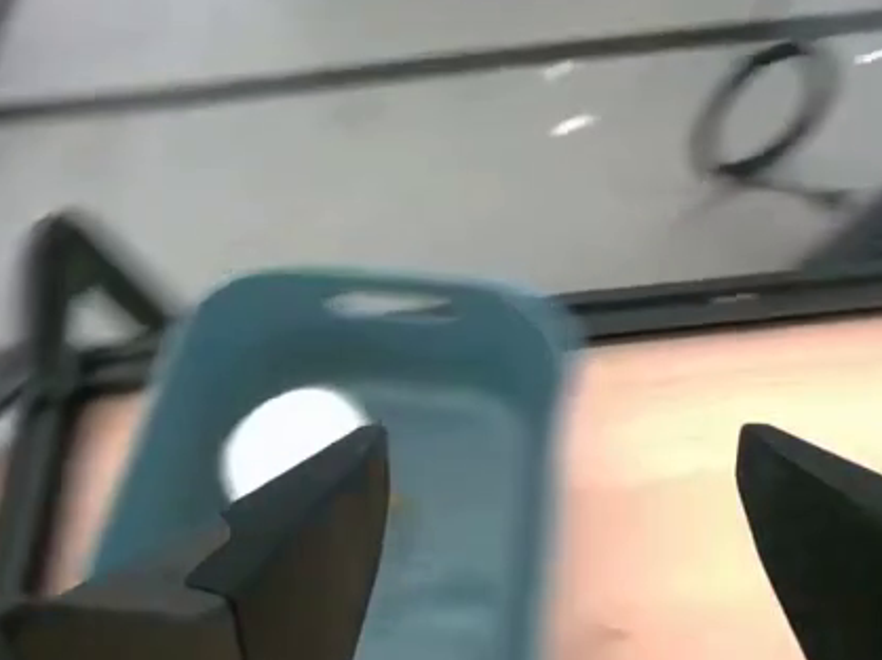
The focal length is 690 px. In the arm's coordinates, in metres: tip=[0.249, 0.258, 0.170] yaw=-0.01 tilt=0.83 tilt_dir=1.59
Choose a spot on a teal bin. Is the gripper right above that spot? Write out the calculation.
Teal bin: pixel (450, 365)
Spot straight below the gripper: (549, 584)
Error right in the image ≈ -0.039 m
Error up in the image ≈ 0.092 m
Image right, in the arm's axes = (cos(yaw), sin(yaw)) = (cos(-0.01), sin(-0.01)) = (1.000, -0.010)
Image up, in the arm's axes = (-sin(yaw), cos(yaw)) = (0.010, 1.000)
Move = error right × image right + error up × image up = -0.039 × (1.000, -0.010) + 0.092 × (0.010, 1.000) = (-0.038, 0.092) m
Goal = tip + move = (0.249, 0.258) + (-0.038, 0.092) = (0.211, 0.350) m
Length of the move = √((-0.038)² + 0.092²) = 0.100 m
Lined up (within 0.02 m)? 0.100 ≥ 0.02, so no
